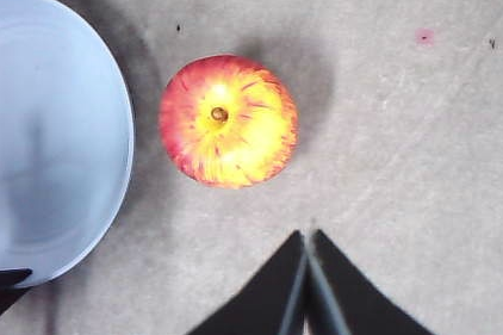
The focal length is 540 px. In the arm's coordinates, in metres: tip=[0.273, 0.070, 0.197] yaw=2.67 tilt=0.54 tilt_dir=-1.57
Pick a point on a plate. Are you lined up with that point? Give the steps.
Plate: pixel (16, 135)
Spot straight below the gripper: (391, 218)
Offset right in the picture ~ -0.275 m
Offset up in the picture ~ 0.054 m
Picture right, in the arm's axes = (cos(yaw), sin(yaw)) = (cos(2.67), sin(2.67)) = (-0.891, 0.454)
Picture up, in the arm's axes = (-sin(yaw), cos(yaw)) = (-0.454, -0.891)
Move = offset right * picture right + offset up * picture up = -0.275 * (-0.891, 0.454) + 0.054 * (-0.454, -0.891) = (0.221, -0.173) m
Target = tip + move = (0.273, 0.070) + (0.221, -0.173) = (0.494, -0.103) m
Length of the move = sqrt(0.221**2 + (-0.173)**2) = 0.281 m
Lined up (within 0.02 m)? 0.281 >= 0.02, so no
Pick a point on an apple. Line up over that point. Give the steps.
Apple: pixel (229, 121)
Spot straight below the gripper: (391, 218)
Offset right in the picture ~ -0.079 m
Offset up in the picture ~ 0.051 m
Picture right, in the arm's axes = (cos(yaw), sin(yaw)) = (cos(2.67), sin(2.67)) = (-0.891, 0.454)
Picture up, in the arm's axes = (-sin(yaw), cos(yaw)) = (-0.454, -0.891)
Move = offset right * picture right + offset up * picture up = -0.079 * (-0.891, 0.454) + 0.051 * (-0.454, -0.891) = (0.047, -0.081) m
Target = tip + move = (0.273, 0.070) + (0.047, -0.081) = (0.320, -0.011) m
Length of the move = sqrt(0.047**2 + (-0.081)**2) = 0.094 m
Lined up before moving (within 0.02 m)? 0.094 >= 0.02, so no
